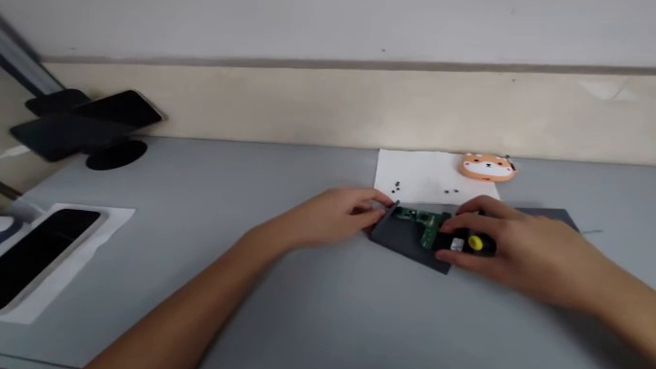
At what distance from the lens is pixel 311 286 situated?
1.200ft

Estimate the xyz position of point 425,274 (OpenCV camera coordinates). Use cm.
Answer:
(10.5, 12.4, 33.5)

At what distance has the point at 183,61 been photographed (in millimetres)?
391

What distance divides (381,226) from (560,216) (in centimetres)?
20.5

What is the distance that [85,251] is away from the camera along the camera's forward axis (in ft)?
1.32

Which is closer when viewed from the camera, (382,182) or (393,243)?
(393,243)

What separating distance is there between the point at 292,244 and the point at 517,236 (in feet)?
0.64

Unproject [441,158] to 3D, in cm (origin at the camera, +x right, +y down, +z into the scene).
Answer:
(17.3, -5.3, 44.3)

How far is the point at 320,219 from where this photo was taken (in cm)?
31.2

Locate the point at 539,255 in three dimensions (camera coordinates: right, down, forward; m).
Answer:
(0.165, 0.072, 0.236)

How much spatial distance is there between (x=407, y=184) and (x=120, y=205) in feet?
1.33

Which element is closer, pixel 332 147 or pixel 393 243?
pixel 393 243

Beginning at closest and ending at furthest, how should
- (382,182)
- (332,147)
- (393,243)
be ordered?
(393,243), (382,182), (332,147)

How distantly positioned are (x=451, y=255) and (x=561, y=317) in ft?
0.36

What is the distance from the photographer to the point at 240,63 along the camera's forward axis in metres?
0.37

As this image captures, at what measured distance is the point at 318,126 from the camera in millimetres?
462

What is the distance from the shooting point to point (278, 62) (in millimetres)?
364

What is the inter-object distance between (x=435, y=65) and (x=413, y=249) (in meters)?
0.29

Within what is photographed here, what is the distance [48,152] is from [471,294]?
570 mm

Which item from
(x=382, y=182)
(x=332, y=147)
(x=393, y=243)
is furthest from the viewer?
(x=332, y=147)

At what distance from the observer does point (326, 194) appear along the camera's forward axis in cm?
32.9

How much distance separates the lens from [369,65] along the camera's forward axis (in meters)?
0.34
